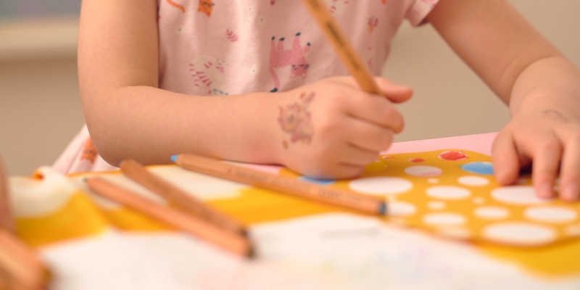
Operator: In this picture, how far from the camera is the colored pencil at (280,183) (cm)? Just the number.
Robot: 63.2
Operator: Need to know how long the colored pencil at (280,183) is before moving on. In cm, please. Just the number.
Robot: 16.0
